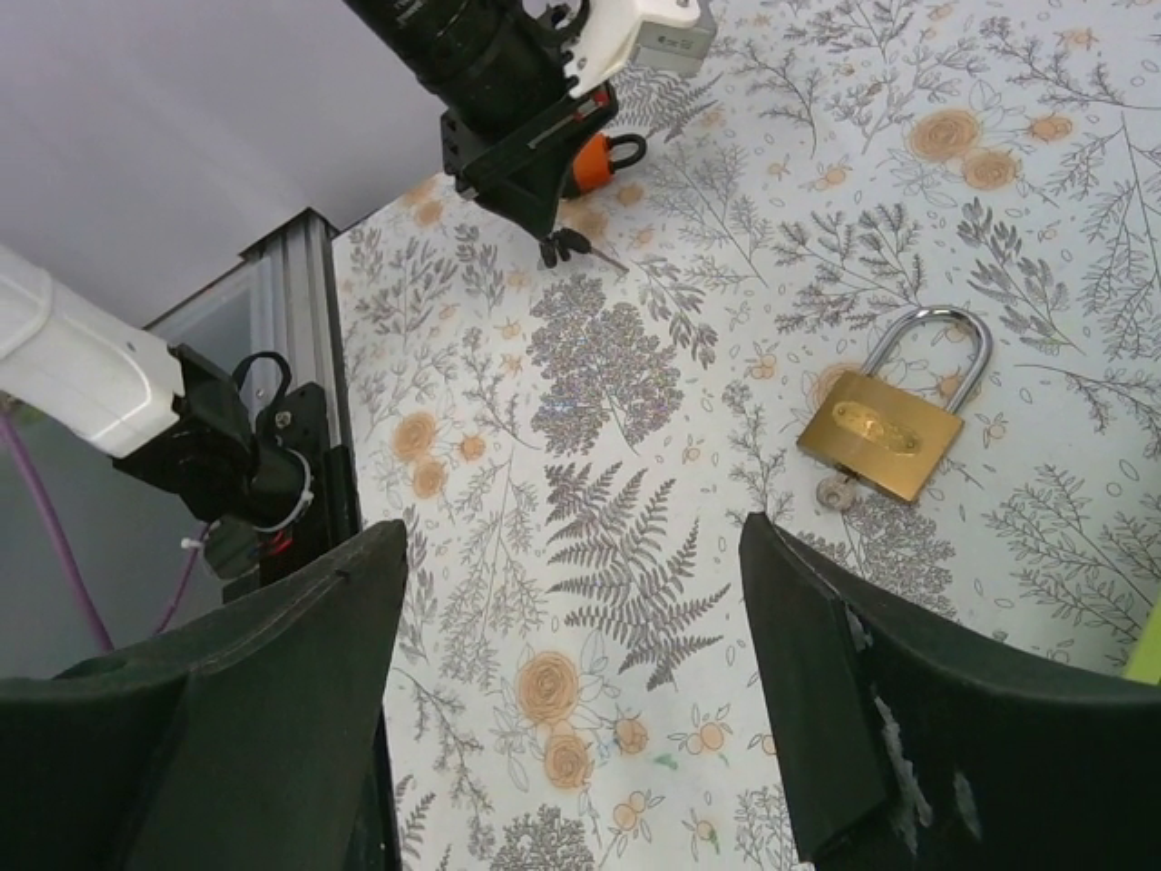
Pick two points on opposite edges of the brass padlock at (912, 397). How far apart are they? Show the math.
Actual size ≈ 6.2 cm
Endpoints: (863, 365), (960, 429)
Size in pixels = √((960 - 863)² + (429 - 365)²) = 116 px
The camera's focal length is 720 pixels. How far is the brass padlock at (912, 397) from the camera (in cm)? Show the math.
Distance = focal length × actual size / size in pixels = 720 × 6.2 / 116 = 38.5 cm
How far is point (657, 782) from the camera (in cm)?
36.0
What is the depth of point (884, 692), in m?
0.080
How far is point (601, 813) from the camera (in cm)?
36.6
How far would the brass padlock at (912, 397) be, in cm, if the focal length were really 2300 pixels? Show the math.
Distance = focal length × actual size / size in pixels = 2300 × 6.2 / 116 = 122.9 cm
